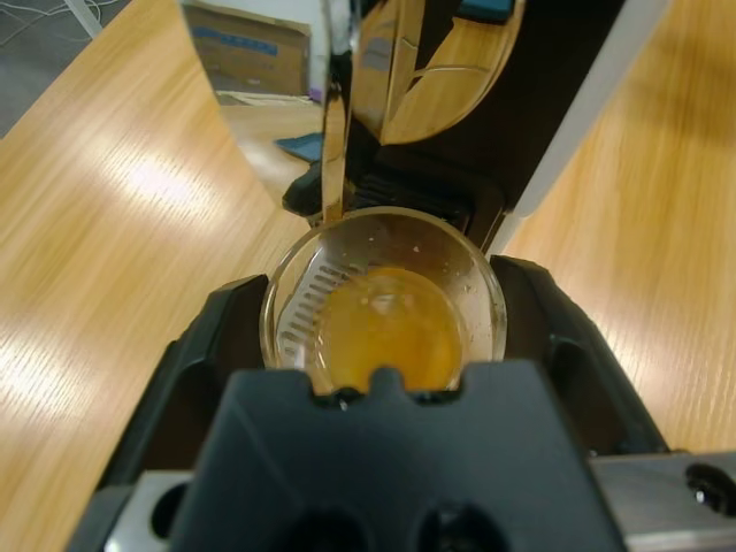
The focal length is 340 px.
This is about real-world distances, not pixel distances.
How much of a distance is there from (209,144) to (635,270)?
0.31m

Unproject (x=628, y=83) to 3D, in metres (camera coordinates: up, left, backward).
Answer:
(0.165, -0.194, -0.258)

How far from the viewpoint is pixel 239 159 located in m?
0.25

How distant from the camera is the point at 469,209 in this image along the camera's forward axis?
107 millimetres

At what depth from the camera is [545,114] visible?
0.249 ft

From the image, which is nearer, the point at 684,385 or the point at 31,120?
the point at 684,385

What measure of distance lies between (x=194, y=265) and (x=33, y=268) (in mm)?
119

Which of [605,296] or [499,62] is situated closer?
[499,62]

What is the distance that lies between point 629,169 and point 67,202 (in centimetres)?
40.5

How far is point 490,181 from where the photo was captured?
0.10 m

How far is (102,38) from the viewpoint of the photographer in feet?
1.02

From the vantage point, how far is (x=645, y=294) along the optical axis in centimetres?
20.5

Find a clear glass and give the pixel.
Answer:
[383, 303]

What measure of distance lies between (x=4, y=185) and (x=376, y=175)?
33.9cm

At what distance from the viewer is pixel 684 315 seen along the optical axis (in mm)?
200

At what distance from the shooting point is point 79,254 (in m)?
0.24

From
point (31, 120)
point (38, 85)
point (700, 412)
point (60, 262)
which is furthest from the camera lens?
point (38, 85)

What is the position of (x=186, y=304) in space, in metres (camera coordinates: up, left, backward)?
(-0.004, 0.121, -0.219)
